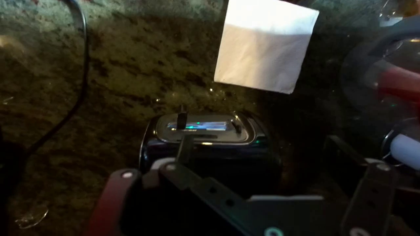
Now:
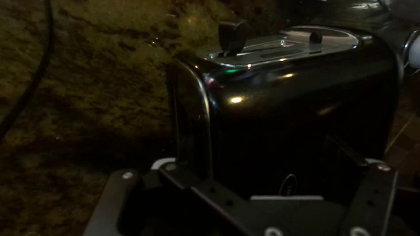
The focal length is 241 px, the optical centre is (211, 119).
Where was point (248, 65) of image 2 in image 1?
[172, 142]
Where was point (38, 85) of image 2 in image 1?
[70, 118]
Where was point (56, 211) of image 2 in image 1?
[61, 197]
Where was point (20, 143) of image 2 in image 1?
[51, 149]
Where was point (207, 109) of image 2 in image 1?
[138, 163]
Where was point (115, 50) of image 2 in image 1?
[120, 105]
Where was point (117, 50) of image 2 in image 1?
[121, 106]
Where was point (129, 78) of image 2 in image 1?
[126, 123]
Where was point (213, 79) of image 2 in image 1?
[148, 146]
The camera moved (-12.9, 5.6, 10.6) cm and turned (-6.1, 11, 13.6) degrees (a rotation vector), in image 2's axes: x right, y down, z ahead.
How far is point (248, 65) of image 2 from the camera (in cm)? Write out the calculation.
Match in image 1: (172, 142)
Lens distortion: small
Without the rotation = (172, 142) rotated by (6.1, -11, -13.6) degrees = (127, 131)
Parallax in x = 127 - 248 = -121 px
Pixels from centre = 127 - 211 = -84 px
Depth = (focal length * move right - pixels from centre * move ahead) / parallax = (241 * (-12.9) - (-84) * 10.6) / (-121) = (-3108.9 - (-890.4)) / (-121) = -2218.5 / (-121) = 18.3 cm
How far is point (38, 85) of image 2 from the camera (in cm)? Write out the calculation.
Match in image 1: (70, 118)
Lens distortion: small
Without the rotation = (70, 118) rotated by (6.1, -11, -13.6) degrees = (1, 135)
Parallax in y = 135 - 85 = 50 px
Pixels from centre = 135 - 119 = 16 px
Depth = (focal length * move down - pixels from centre * move ahead) / parallax = (241 * 5.6 - 16 * 10.6) / 50 = (1349.6 - 169.6) / 50 = 1180 / 50 = 23.6 cm
